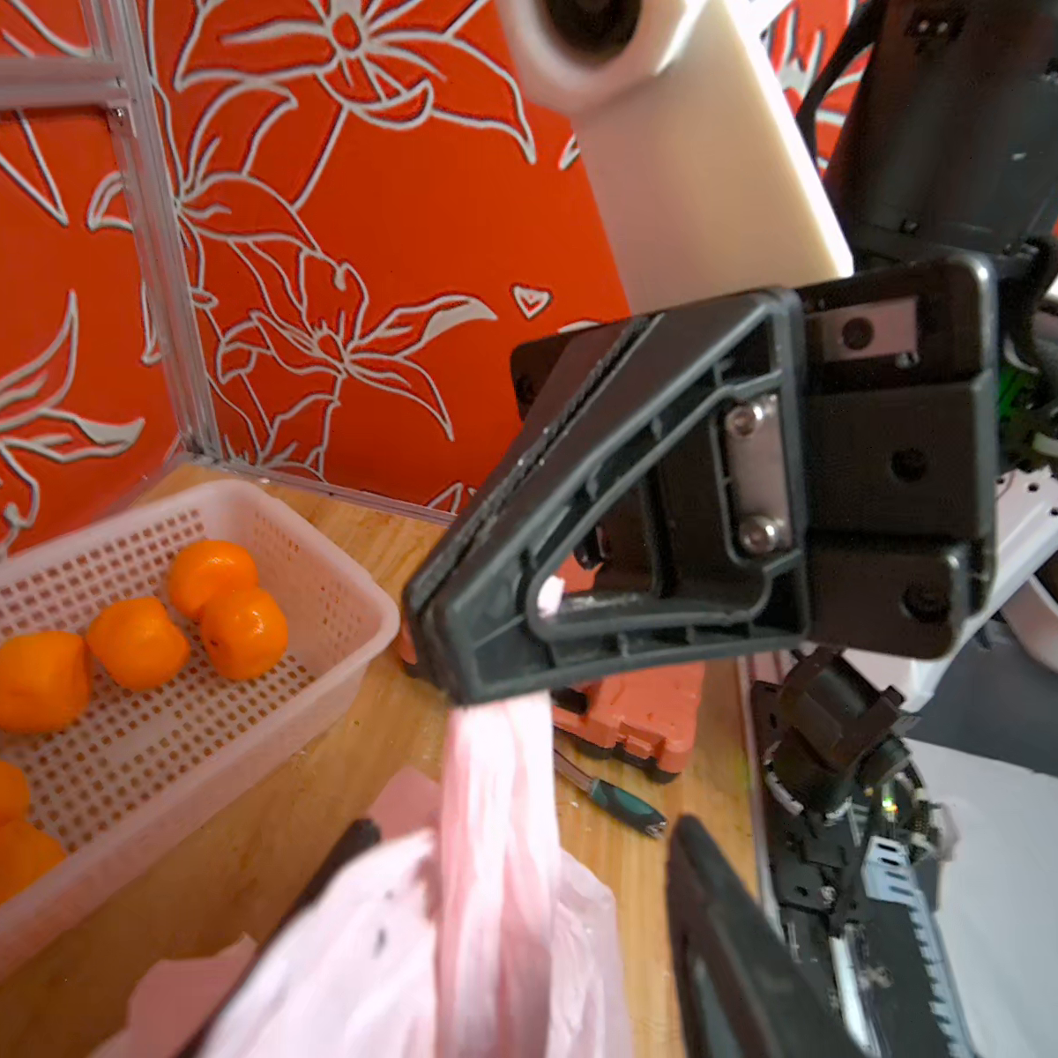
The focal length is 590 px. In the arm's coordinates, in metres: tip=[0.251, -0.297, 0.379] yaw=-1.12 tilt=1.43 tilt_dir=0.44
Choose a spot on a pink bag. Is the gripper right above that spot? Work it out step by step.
Pink bag: pixel (491, 824)
Where the gripper would land: (524, 846)
Gap right in the picture ≈ -0.006 m
Gap up in the picture ≈ -0.001 m
Picture right, in the arm's axes = (cos(yaw), sin(yaw)) = (cos(-1.12), sin(-1.12)) = (0.436, -0.900)
Picture up, in the arm's axes = (-sin(yaw), cos(yaw)) = (0.900, 0.436)
Move = gap right * picture right + gap up * picture up = -0.006 * (0.436, -0.900) + (-0.001) * (0.900, 0.436) = (-0.004, 0.005) m
New position = tip + move = (0.251, -0.297) + (-0.004, 0.005) = (0.247, -0.292) m
Length of the move = sqrt((-0.004)^2 + 0.005^2) = 0.006 m
Lined up (within 0.02 m)? 0.006 < 0.02, so yes
